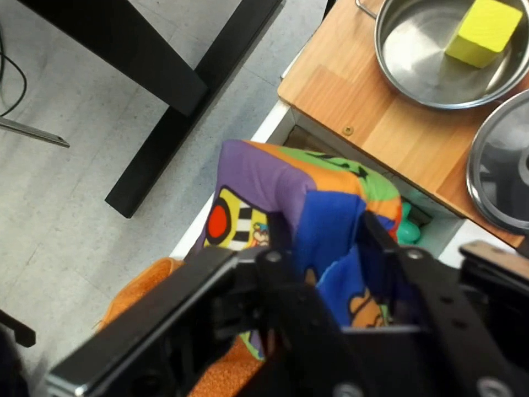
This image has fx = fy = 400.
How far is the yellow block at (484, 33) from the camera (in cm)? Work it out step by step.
True span ~ 3.1 cm
Edges: (462, 21), (506, 45)
Span in the image = sqrt((506 - 462)**2 + (45 - 21)**2) = 50 px
Depth = focal length * true span / span in the image = 400 * 3.1 / 50 = 24.8 cm
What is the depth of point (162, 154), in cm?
86.7
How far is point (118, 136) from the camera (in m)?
0.92
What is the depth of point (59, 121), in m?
0.95
